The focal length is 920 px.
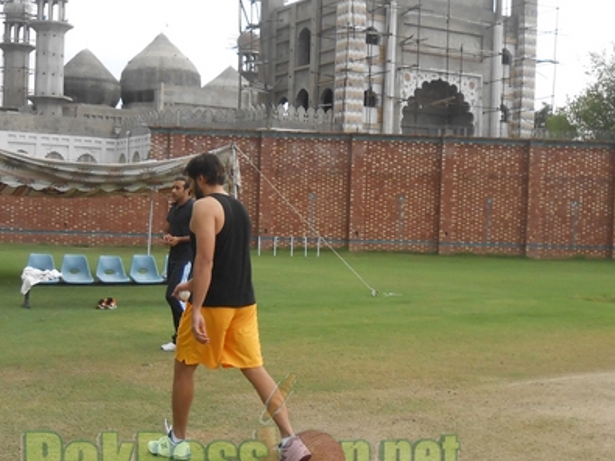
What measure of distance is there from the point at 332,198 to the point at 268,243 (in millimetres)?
3133

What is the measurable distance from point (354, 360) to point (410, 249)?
23.7 metres

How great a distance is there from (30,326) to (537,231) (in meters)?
24.8

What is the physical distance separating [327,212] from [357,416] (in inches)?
1023

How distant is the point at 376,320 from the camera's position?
40.0 feet

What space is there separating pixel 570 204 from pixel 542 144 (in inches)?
93.4

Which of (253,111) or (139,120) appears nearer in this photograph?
(253,111)

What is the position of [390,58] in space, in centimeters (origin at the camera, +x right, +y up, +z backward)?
(387, 812, -4370)

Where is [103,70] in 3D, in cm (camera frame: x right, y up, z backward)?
(-1143, 895, -5089)

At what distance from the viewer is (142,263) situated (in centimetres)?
1417

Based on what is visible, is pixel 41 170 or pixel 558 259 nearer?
pixel 41 170

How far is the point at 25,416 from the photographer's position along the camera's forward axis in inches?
243

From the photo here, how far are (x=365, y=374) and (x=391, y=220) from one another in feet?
80.1

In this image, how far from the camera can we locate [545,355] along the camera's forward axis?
31.5 feet

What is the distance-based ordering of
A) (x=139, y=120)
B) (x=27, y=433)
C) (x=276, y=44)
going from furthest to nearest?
(x=276, y=44), (x=139, y=120), (x=27, y=433)

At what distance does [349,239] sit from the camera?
32060 millimetres

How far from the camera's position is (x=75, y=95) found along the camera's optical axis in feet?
165

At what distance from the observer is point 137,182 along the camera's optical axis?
1601cm

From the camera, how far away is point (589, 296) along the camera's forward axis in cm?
1682

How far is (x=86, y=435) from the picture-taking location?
5733 millimetres

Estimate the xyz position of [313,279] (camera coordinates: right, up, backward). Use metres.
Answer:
(0.12, -1.02, -19.08)

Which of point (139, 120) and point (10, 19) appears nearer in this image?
point (139, 120)

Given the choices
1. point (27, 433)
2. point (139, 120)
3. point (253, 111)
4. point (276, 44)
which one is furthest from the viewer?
point (276, 44)
